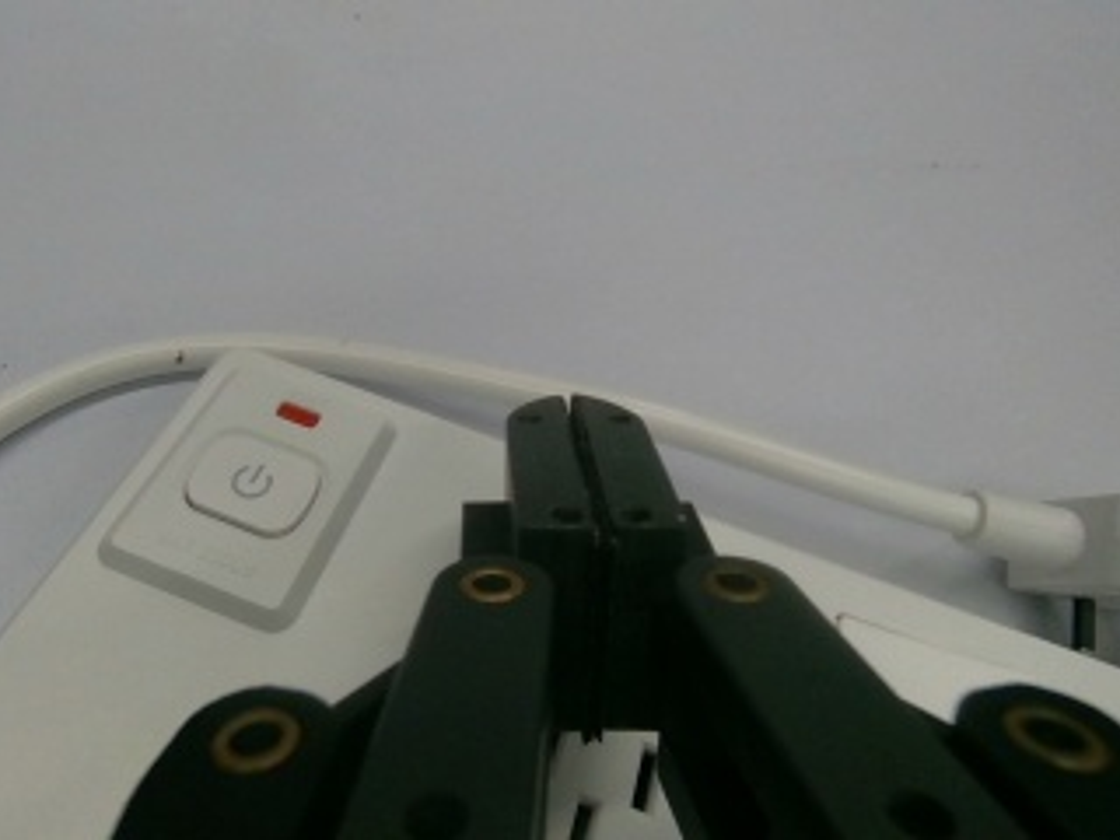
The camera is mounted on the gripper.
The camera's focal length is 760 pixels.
> Does the power button span more than 0.3 inches in width? Return a boolean.
true
> left or right: which way should the power button move to be centred horizontally in the shot?
right
> what sideways direction should the power strip move in to be centred in the image horizontally?
right
